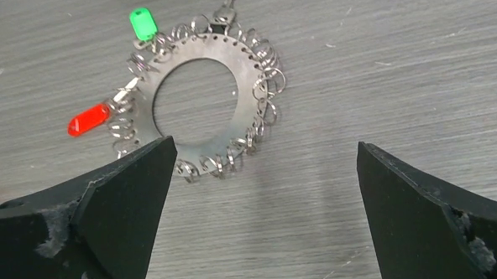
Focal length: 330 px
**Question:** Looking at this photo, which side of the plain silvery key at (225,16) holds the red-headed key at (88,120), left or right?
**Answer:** left

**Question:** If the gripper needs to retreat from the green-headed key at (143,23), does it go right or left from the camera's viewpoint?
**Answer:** right

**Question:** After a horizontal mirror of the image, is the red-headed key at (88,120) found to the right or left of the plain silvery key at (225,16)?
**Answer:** right

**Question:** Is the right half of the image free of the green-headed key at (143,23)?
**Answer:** yes

